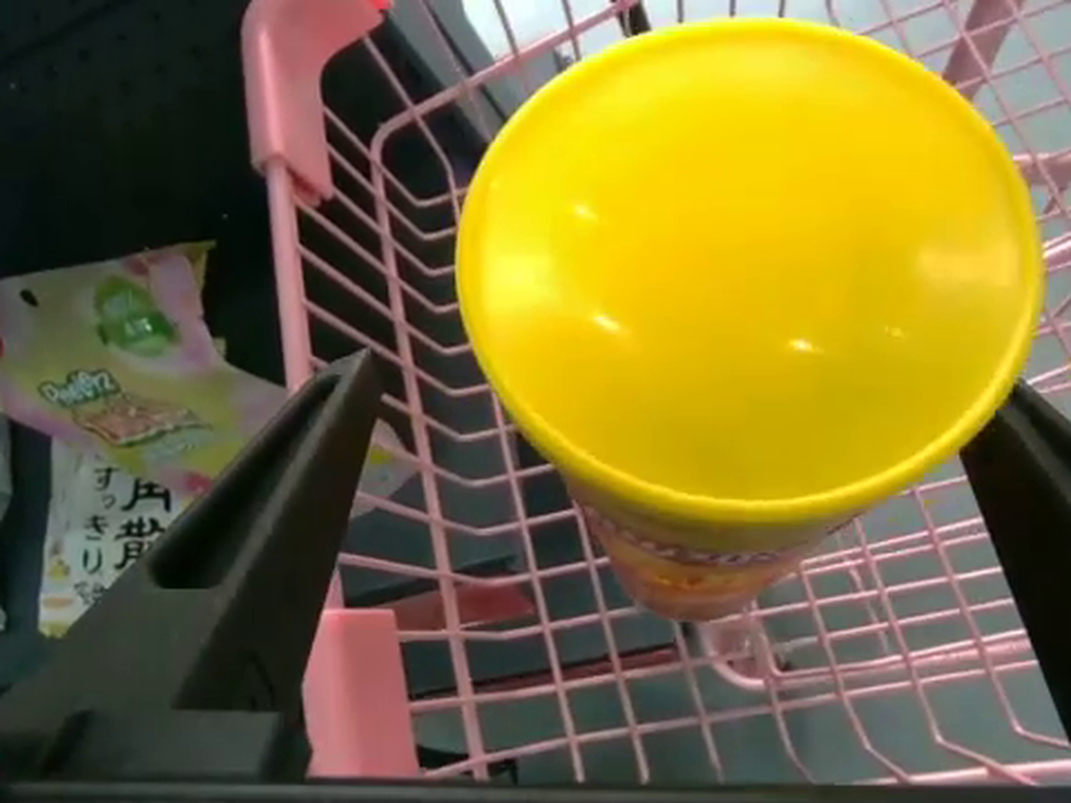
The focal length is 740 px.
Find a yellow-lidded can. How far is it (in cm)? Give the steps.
Position in the image: (753, 264)
Edges: (520, 429), (983, 118)
Size in the image = √((983 − 520)² + (429 − 118)²) = 558 px
True size ≈ 6.9 cm
Distance = focal length × true size ÷ size in the image = 740 × 6.9 ÷ 558 = 9.2 cm
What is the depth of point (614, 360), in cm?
9.1
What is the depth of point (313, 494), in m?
0.101
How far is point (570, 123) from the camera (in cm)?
9.9
